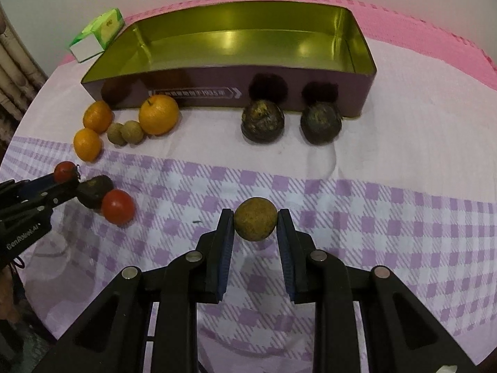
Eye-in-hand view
If this photo were mirrored by mistake, on which side of the red tomato seen at x=117, y=204 would the dark fruit seen at x=262, y=116 appear, left or right?
Answer:
left
Moving the red tomato seen at x=117, y=204 away from the photo's centre by pulling: which side is the puller on, right or left?
Answer:
left
